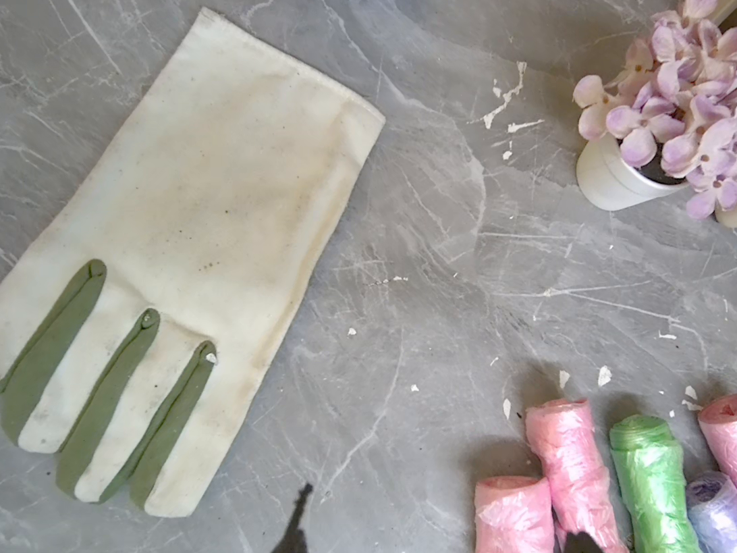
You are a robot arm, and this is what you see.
Is there more horizontal room between the glove and the left edge of the photo than between it and the right edge?
Answer: no
With pixel x increasing to the right, is the glove's x-coordinate minus the image centre's x positive or negative?
Answer: negative
